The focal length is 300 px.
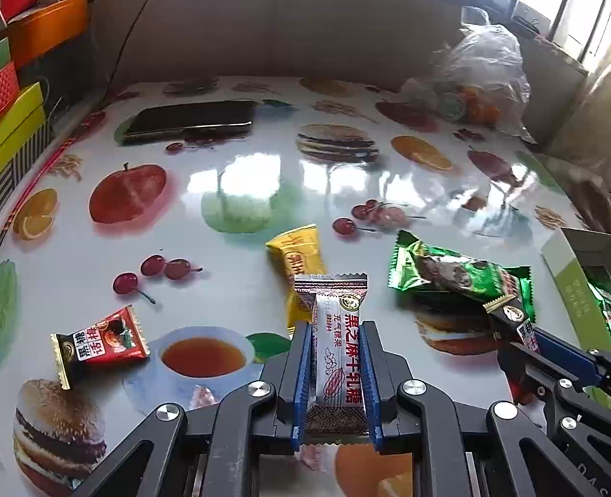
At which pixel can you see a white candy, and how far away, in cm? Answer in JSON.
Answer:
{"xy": [337, 357], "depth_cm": 10.6}

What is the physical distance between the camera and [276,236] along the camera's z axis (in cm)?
22.4

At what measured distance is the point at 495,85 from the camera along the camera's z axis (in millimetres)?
342

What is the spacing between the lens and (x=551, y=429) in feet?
0.23

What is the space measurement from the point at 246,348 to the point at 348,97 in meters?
0.39

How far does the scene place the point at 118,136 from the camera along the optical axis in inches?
11.93

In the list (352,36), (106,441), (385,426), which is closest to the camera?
(385,426)

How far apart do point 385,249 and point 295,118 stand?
215mm

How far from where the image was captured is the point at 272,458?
12.9 centimetres

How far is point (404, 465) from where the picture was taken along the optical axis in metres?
0.13

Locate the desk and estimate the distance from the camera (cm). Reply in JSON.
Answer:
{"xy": [246, 278], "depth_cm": 19.9}

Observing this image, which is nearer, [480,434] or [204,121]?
[480,434]

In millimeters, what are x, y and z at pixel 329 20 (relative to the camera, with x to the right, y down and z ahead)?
(30, -384, 400)

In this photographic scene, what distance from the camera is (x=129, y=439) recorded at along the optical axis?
55 millimetres

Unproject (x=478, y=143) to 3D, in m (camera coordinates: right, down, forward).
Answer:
(0.256, -0.161, 0.378)

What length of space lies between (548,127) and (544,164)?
121mm

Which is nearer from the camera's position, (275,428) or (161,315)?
(275,428)

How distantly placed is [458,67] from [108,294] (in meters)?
0.51

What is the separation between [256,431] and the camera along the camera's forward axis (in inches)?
2.58
